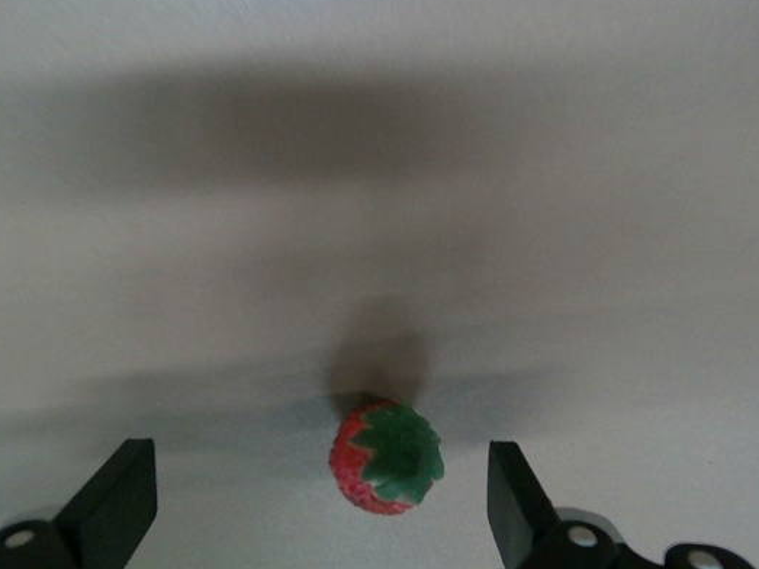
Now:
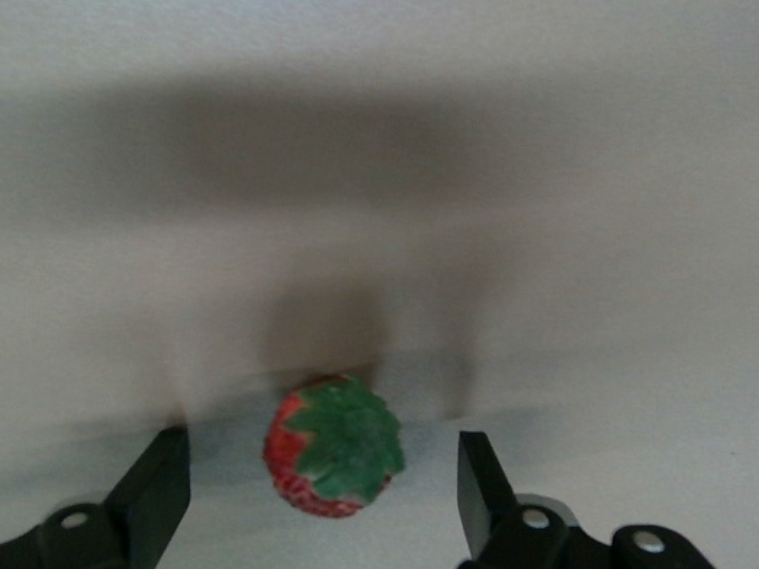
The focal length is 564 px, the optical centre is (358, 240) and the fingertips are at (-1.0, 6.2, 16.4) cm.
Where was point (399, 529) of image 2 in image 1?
[428, 519]
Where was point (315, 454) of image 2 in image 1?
[377, 466]
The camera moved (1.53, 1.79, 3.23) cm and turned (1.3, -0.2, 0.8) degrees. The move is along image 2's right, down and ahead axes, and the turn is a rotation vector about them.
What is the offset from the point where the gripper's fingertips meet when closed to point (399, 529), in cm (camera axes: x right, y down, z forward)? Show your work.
In image 1: (428, 519)
Lens distortion: small
Without the rotation = (428, 519) rotated by (-1.3, 0.2, -0.8) degrees = (435, 534)
Parallax in x = 435 - 399 = 36 px
Pixels from centre = 435 - 358 = 77 px
Depth = (focal length * move right - pixels from centre * move ahead) / parallax = (564 * 1.53 - 77 * 3.23) / 36 = (862.92 - 248.71) / 36 = 614.21 / 36 = 17.1 cm
Right of the camera = (x - centre x) * depth / focal length = (399 - 358) * 17.1 / 564 = 1.2 cm
Down from the camera = (y - centre y) * depth / focal length = (529 - 240) * 17.1 / 564 = 8.8 cm
Offset = (right, down, depth) - fingertips = (1.2, 8.8, 17.1) - (-1.0, 6.2, 16.4) = (2.2, 2.6, 0.7) cm
If I closed now, would that point be between the fingertips? no
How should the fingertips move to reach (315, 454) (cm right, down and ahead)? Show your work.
In image 1: (377, 466)
Lens distortion: small
Without the rotation = (377, 466) rotated by (-1.3, 0.2, -0.8) degrees = (382, 481)
Parallax in x = 382 - 315 = 67 px
Pixels from centre = 382 - 358 = 24 px
Depth = (focal length * move right - pixels from centre * move ahead) / parallax = (564 * 1.53 - 24 * 3.23) / 67 = (862.92 - 77.52) / 67 = 785.4 / 67 = 11.7 cm
Right of the camera = (x - centre x) * depth / focal length = (315 - 358) * 11.7 / 564 = -0.9 cm
Down from the camera = (y - centre y) * depth / focal length = (454 - 240) * 11.7 / 564 = 4.4 cm
Offset = (right, down, depth) - fingertips = (-0.9, 4.4, 11.7) - (-1.0, 6.2, 16.4) = (0.1, -1.8, -4.7) cm
If I closed now, would that point be between the fingertips? no
